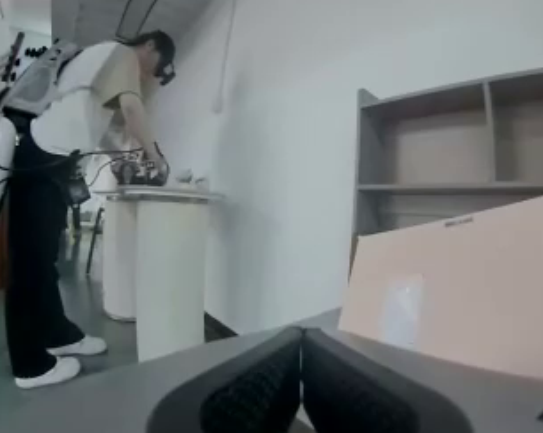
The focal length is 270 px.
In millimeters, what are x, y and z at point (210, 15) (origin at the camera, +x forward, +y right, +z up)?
(1850, -528, 1634)

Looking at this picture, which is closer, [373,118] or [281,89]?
[373,118]

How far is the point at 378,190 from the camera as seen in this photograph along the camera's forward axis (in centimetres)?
61.1

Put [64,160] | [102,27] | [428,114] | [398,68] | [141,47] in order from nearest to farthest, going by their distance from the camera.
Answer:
[428,114]
[398,68]
[64,160]
[141,47]
[102,27]

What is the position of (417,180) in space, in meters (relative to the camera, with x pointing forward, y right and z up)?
(0.630, 0.377, 0.092)

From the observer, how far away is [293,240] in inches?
39.29

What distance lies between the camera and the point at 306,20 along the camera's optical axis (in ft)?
3.281

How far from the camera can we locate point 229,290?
4.340ft

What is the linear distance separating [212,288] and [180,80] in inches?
71.78

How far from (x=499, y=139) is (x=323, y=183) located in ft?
1.788

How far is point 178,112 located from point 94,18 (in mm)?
1548

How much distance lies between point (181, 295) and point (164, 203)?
1.178 feet

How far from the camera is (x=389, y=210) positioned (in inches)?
26.89

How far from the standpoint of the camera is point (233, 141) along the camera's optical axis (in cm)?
137.5

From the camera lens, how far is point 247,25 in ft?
4.506

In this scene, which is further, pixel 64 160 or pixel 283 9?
pixel 283 9

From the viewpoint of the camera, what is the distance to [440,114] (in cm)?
57.8
